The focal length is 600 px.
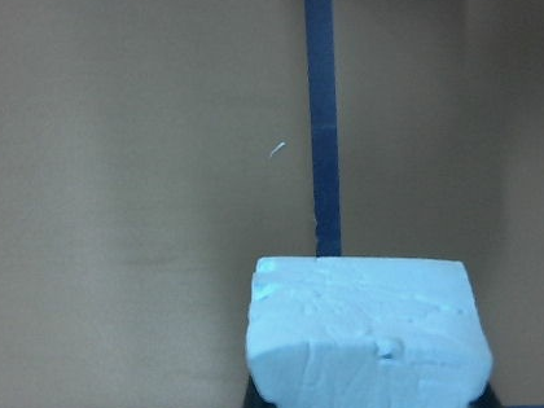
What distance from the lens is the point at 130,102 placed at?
0.226 metres

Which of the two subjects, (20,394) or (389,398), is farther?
(20,394)

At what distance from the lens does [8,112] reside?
0.232 m

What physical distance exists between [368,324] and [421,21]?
119 millimetres

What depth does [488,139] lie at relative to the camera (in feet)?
0.705

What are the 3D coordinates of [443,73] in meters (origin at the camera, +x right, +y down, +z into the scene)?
(0.062, -0.047, 0.211)

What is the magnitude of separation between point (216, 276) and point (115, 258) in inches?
1.58

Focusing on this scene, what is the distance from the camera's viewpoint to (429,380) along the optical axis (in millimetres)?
130

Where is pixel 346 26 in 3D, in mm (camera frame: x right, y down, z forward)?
(27, -64, 211)

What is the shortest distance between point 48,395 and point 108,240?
7.3 cm

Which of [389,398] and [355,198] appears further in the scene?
[355,198]

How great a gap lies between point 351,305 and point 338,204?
0.263 feet

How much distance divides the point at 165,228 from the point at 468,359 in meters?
0.138

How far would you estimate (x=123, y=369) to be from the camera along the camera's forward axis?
252mm

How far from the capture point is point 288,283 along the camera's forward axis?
0.165 m

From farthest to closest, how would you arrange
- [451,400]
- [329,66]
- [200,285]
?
[200,285], [329,66], [451,400]

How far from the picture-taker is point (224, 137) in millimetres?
225

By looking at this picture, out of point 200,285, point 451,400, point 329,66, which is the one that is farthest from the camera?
point 200,285

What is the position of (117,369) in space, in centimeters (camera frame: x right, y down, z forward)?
(-6.2, 6.7, 25.2)

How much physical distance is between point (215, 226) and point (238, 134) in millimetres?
37

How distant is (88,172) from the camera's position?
0.768ft

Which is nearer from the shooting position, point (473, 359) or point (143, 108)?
point (473, 359)

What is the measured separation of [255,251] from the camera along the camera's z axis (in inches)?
9.23
